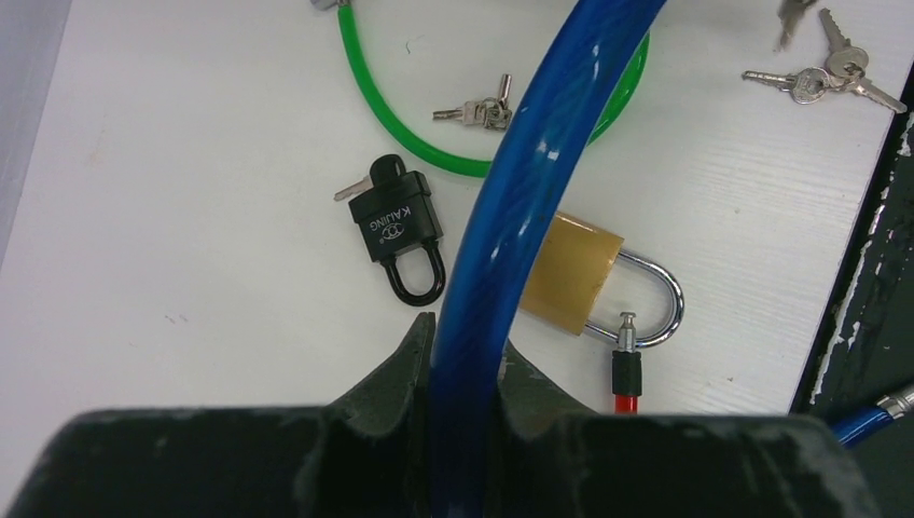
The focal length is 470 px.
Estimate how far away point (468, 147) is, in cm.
33.1
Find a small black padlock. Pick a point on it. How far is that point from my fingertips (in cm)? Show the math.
Where the fingertips would meet: at (457, 319), depth ≈ 14.9 cm
Small black padlock: at (391, 209), depth ≈ 31.8 cm
Ahead = object depth - fingertip depth = 31.8 - 14.9 = 16.9 cm
Right of the fingertips ≈ -4.7 cm
Down from the fingertips ≈ -5.3 cm
Straight-line distance = √(ahead² + right² + down²) = √(16.9² + (-4.7)² + (-5.3)²) = 18.3 cm
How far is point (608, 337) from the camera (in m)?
0.291
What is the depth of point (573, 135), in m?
0.080
